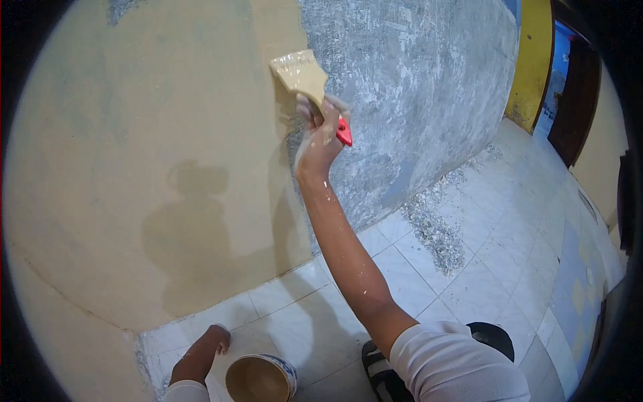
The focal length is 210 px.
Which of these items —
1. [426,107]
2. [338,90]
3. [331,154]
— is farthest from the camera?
[426,107]

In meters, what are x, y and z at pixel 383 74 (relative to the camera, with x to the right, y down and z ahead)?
(0.152, -0.303, 0.401)

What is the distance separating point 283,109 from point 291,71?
79 millimetres

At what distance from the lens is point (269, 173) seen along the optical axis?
1.407 ft

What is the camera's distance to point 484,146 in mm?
1233

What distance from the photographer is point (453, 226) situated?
0.82m

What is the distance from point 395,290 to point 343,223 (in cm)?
52.3

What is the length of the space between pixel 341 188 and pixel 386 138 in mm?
201

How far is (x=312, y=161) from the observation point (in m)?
0.28

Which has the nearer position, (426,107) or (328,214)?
(328,214)

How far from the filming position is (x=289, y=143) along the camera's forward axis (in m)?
0.41

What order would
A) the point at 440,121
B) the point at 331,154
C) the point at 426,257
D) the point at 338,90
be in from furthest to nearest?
1. the point at 426,257
2. the point at 440,121
3. the point at 338,90
4. the point at 331,154

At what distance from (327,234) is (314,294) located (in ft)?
1.55

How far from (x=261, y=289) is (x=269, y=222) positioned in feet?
1.14

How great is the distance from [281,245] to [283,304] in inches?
9.38

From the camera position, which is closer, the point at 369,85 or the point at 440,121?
the point at 369,85

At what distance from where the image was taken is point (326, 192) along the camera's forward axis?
0.30 metres

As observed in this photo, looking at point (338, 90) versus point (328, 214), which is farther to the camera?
point (338, 90)

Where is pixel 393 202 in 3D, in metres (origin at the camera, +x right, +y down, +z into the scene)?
(0.320, -0.003, 0.849)

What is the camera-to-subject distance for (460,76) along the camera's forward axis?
0.54m

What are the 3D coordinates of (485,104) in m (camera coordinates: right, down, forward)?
(0.974, -0.573, 0.806)

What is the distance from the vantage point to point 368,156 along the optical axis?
574mm

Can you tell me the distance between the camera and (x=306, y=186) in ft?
1.00
